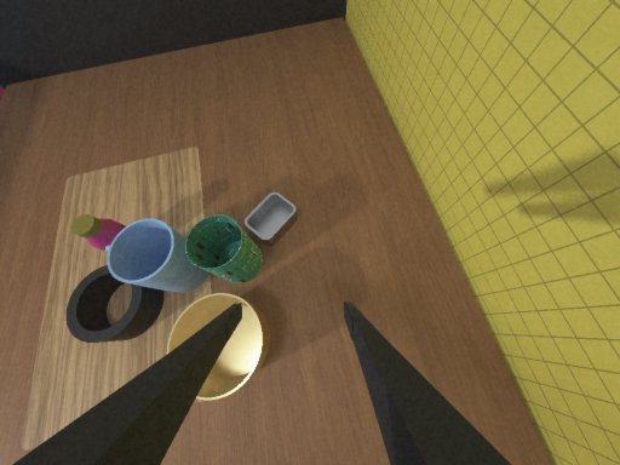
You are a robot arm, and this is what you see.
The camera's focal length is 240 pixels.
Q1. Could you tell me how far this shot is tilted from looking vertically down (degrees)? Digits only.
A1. 22

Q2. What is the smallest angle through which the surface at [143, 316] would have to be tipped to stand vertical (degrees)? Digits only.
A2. 0

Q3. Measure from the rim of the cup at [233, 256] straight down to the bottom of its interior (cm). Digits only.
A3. 9.3

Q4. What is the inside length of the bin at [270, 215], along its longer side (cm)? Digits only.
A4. 6.7

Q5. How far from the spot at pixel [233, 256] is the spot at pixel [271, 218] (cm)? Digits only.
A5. 8.8

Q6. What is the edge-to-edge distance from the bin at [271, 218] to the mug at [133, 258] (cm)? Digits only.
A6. 7.6

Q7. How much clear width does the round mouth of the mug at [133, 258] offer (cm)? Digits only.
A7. 7.5

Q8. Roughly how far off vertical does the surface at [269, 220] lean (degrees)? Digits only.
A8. 89

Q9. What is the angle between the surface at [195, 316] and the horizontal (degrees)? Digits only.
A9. 87

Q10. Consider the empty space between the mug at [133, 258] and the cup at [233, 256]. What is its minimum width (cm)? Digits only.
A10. 1.2

